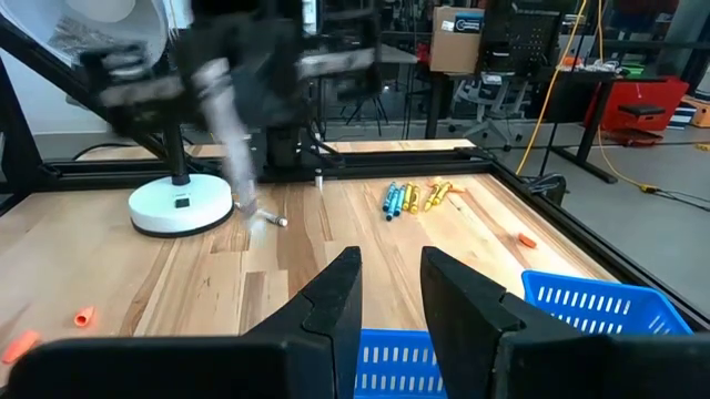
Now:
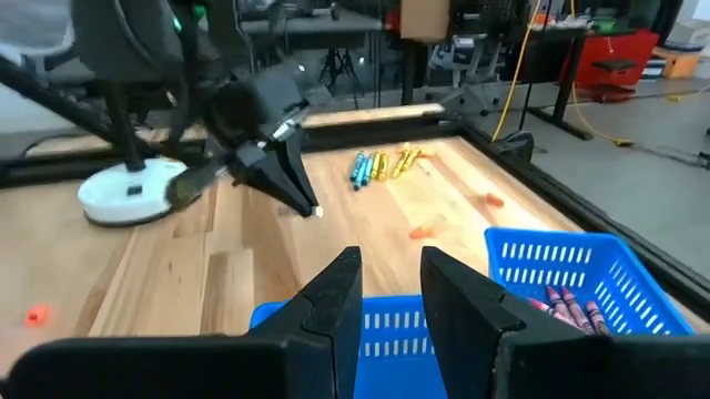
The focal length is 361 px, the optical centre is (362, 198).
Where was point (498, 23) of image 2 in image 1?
[527, 63]
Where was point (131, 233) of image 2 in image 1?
[172, 244]
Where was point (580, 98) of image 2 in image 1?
[605, 140]
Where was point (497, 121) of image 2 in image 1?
[520, 157]
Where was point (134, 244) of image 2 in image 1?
[175, 255]
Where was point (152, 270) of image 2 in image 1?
[191, 283]
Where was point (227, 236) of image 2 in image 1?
[263, 256]
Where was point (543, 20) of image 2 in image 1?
[571, 63]
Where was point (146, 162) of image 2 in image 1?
[191, 177]
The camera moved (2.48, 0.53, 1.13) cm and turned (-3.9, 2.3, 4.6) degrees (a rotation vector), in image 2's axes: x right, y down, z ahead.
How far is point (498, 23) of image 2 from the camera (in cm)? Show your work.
In image 1: (527, 63)
Lens distortion: small
Without the rotation = (527, 63) rotated by (3.9, -2.3, -4.6) degrees = (502, 24)
Parallax in x = 502 - 498 = 4 px, too small to triangulate
Depth by eye ≈ 206.2 cm
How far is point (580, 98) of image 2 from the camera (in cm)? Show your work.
In image 1: (605, 140)
Lens distortion: small
Without the rotation = (605, 140) rotated by (3.9, -2.3, -4.6) degrees = (582, 98)
Parallax in x = 582 - 580 = 2 px, too small to triangulate
Depth by eye ≈ 345.0 cm
